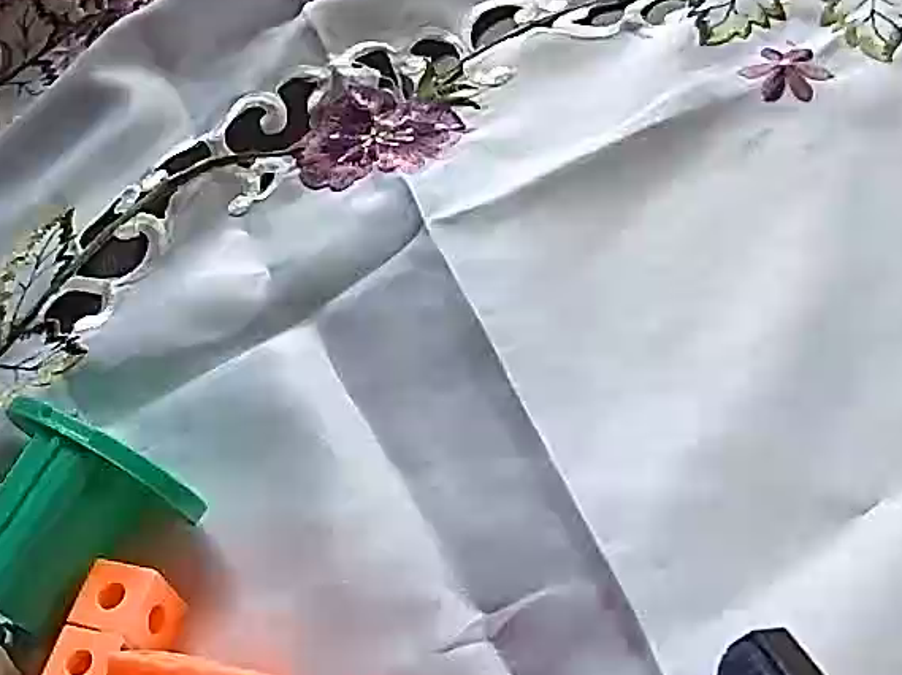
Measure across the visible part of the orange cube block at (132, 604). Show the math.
Actual span ≈ 2.7 cm
Edges: (82, 585), (181, 624)
Span in the image = √((181 - 82)² + (624 - 585)²) = 106 px
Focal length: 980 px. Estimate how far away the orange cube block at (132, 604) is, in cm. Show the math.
Distance = focal length × actual span / span in the image = 980 × 2.7 / 106 = 25.0 cm
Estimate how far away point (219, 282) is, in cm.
31.5
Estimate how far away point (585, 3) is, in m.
0.344
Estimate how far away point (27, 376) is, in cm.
32.4
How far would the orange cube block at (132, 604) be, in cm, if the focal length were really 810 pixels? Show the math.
Distance = focal length × actual span / span in the image = 810 × 2.7 / 106 = 20.6 cm
